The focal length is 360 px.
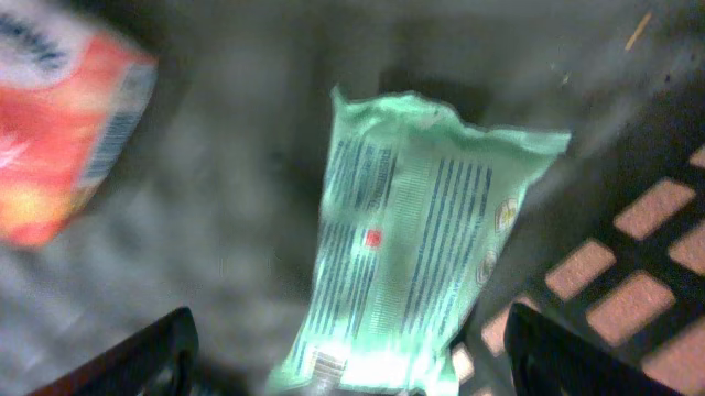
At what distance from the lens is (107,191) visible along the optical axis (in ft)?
0.459

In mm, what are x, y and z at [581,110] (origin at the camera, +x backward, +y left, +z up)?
(-152, -97, 38)

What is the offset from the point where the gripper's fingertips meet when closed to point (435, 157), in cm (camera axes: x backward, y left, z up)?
(-3.6, -3.1, 4.9)

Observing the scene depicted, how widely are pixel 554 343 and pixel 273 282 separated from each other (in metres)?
0.119

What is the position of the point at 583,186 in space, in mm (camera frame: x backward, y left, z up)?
(-161, -104, 6)

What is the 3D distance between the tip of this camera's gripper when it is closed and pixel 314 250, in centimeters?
6.7

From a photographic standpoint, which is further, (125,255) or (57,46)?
(125,255)

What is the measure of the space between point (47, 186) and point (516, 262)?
18.2cm

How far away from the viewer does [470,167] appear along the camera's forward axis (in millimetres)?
132

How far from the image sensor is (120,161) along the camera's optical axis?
0.136m

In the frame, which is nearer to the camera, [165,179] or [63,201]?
[63,201]

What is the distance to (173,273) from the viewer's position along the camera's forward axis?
0.509 feet

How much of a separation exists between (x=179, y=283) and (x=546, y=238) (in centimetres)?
16.6

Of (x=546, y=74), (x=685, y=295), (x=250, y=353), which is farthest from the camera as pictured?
(x=250, y=353)

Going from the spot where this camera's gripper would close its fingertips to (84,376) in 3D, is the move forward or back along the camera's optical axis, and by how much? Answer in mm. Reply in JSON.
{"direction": "back", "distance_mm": 35}

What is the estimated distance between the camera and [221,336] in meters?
0.169

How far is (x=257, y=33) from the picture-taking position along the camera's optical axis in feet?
0.420

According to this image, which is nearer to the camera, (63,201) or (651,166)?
(63,201)

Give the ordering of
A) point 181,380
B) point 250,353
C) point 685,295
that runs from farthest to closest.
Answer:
point 250,353 → point 685,295 → point 181,380

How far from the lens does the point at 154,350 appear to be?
0.076 meters

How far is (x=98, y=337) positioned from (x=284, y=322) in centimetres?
8.4

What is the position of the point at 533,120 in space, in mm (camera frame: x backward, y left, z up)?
(-151, -76, 33)

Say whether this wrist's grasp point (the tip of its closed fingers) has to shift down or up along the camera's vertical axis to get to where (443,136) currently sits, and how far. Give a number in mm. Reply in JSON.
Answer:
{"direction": "up", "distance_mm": 57}

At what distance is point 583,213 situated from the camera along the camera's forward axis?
157 mm

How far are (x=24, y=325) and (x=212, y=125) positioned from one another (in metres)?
0.124

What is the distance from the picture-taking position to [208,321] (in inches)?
6.52

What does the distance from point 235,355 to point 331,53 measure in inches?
5.75
